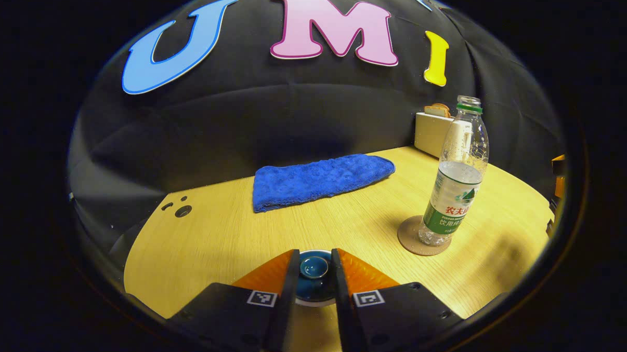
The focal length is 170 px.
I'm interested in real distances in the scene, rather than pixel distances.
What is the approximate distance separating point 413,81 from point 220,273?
2.355ft

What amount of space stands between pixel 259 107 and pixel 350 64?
0.252 meters

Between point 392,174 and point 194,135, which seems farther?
point 392,174

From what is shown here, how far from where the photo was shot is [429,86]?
41.1 cm

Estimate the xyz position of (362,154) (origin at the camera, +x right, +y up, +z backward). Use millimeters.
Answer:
(136, 66, -442)

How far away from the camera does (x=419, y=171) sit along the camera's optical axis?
1.338 feet

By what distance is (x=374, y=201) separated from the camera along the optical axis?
315mm

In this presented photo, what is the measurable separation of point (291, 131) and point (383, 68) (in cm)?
33.4

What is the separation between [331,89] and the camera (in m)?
0.349

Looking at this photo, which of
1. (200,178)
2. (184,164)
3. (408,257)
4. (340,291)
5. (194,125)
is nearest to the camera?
(340,291)

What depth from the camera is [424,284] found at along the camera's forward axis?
5.14 inches

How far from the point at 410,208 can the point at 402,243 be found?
9.9cm

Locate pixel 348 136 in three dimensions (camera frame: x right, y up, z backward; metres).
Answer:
(0.099, 0.125, -0.449)

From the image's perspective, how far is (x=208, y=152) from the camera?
35.7 centimetres

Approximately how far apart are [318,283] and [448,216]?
172 millimetres

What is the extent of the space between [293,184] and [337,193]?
99mm

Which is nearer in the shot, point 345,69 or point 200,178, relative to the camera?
point 345,69

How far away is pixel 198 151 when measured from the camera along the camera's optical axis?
1.131 ft

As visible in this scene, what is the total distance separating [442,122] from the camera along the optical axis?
38.9 centimetres

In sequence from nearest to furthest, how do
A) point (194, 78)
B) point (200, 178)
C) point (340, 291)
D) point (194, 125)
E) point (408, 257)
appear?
point (340, 291), point (408, 257), point (194, 78), point (194, 125), point (200, 178)

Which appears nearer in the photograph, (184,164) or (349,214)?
(349,214)

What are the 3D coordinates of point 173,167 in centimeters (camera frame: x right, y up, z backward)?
(-38.6, 2.8, -34.2)

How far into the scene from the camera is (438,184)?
0.522ft
